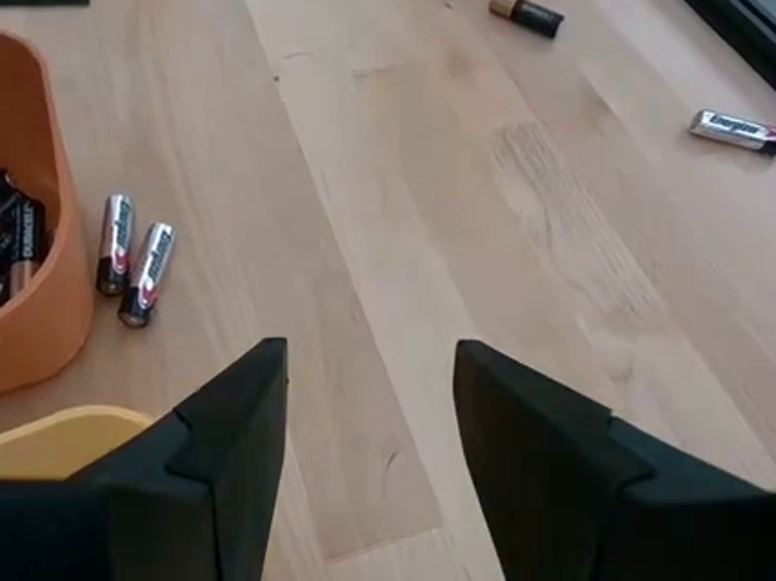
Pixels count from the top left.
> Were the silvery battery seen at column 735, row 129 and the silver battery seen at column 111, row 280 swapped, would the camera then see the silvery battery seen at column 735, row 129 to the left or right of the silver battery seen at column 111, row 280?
left
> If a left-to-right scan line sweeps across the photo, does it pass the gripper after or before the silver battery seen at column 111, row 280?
after
